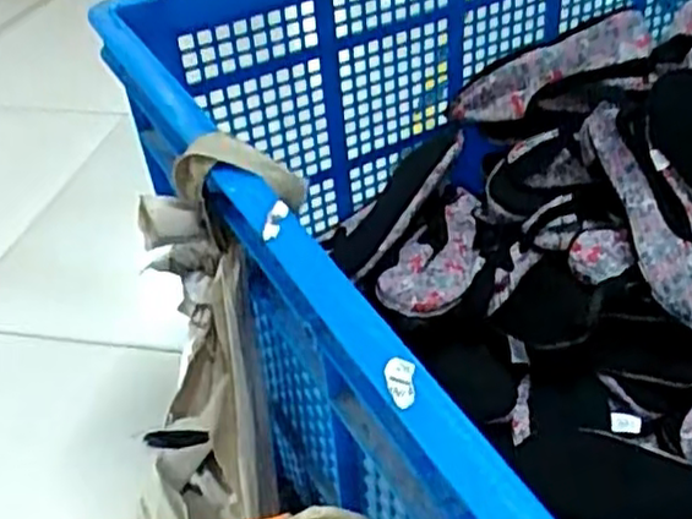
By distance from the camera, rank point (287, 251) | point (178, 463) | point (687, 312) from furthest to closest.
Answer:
point (178, 463)
point (687, 312)
point (287, 251)

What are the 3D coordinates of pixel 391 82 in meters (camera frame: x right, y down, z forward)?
(0.048, -0.188, 0.887)

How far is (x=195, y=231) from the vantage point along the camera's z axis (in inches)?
20.50

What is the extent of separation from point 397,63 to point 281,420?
41.3 cm

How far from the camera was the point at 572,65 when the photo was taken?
926 millimetres

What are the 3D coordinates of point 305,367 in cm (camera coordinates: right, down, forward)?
(-2.7, 7.2, 55.9)

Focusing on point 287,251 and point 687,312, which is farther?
point 687,312

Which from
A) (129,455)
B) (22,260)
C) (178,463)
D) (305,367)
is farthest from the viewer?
(22,260)

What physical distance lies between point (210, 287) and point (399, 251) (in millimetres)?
315

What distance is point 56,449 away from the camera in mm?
1217

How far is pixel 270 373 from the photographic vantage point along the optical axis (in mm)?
620

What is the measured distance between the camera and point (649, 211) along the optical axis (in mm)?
818

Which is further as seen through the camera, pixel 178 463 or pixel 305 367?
pixel 178 463

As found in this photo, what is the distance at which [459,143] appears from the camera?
917mm

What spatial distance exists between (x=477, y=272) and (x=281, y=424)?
27.1 centimetres

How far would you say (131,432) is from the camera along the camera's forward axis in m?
1.175

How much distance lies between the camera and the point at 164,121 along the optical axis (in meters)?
0.669

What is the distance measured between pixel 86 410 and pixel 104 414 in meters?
0.029

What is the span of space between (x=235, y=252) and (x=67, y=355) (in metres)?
0.716

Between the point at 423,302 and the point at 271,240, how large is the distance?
0.359 metres

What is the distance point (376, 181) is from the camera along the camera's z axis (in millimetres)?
937

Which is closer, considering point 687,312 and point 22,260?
point 687,312

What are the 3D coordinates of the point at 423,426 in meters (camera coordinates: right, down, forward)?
(0.031, 0.068, 0.339)
